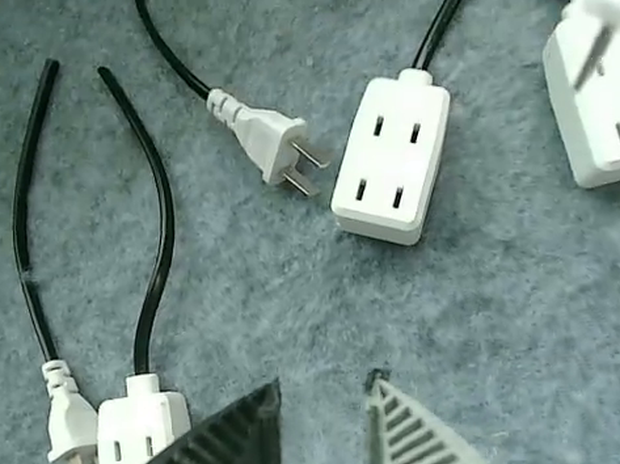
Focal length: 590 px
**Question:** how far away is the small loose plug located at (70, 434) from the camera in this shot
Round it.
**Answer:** about 21 centimeters

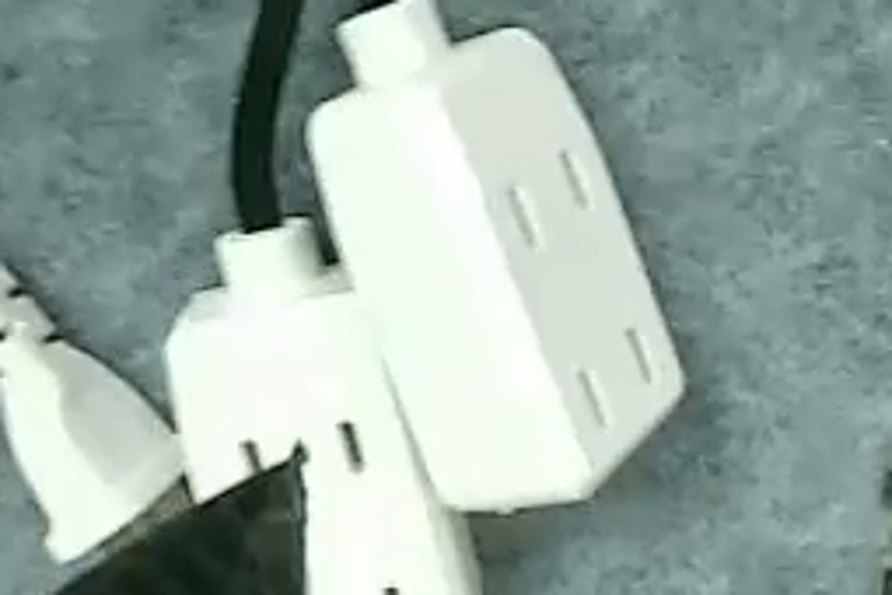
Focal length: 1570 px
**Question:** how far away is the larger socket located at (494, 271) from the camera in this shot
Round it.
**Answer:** about 16 centimeters

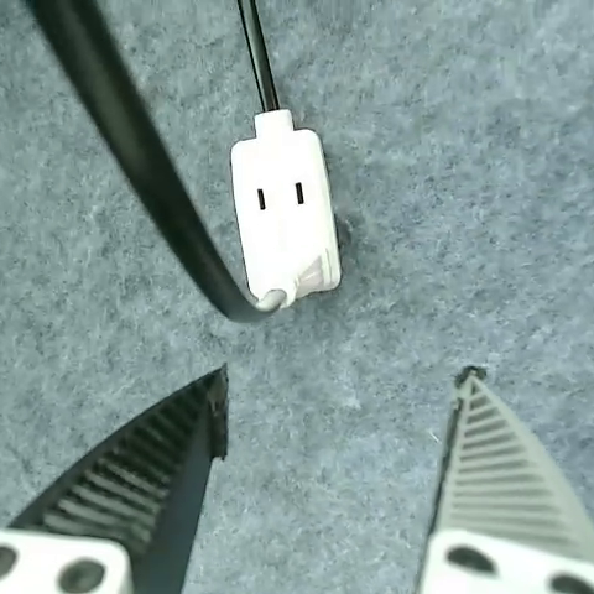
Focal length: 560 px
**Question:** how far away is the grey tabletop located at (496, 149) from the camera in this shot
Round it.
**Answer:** about 18 centimeters

